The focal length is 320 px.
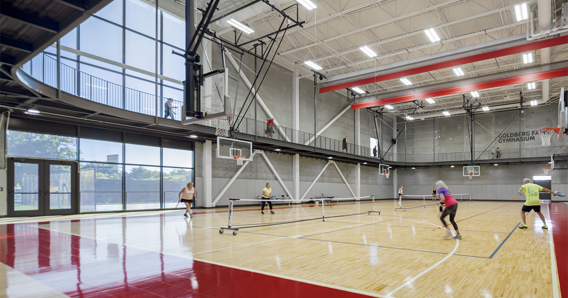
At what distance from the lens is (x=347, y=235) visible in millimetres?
9984

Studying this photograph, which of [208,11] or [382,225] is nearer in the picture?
[208,11]

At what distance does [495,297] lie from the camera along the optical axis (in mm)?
4312

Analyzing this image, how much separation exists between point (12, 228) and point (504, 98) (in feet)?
144

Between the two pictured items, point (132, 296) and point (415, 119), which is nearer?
point (132, 296)

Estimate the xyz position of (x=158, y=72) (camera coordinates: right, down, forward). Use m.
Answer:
(-8.06, -4.94, 20.72)

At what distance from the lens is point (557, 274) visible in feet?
18.0

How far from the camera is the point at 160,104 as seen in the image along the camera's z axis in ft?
68.0

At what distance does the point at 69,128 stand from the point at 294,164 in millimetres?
18158

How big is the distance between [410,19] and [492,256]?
735 inches

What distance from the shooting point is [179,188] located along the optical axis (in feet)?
73.0

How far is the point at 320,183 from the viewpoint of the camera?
109 feet

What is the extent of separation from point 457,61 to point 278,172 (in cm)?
1634

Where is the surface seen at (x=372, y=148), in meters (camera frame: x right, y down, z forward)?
(11.67, -0.03, 42.47)

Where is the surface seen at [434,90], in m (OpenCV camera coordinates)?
(12.76, -4.95, 27.22)

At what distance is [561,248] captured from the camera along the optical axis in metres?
7.92

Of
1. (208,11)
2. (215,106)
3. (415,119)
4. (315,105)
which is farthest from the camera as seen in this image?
(415,119)

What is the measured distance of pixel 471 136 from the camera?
39312 millimetres

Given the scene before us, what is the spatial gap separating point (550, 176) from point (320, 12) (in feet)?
119

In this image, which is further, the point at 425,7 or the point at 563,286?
the point at 425,7

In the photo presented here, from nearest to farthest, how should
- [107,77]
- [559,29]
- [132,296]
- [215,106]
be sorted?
[132,296], [559,29], [107,77], [215,106]

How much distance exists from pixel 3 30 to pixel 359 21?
19384 mm

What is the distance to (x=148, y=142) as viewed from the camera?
68.1 ft
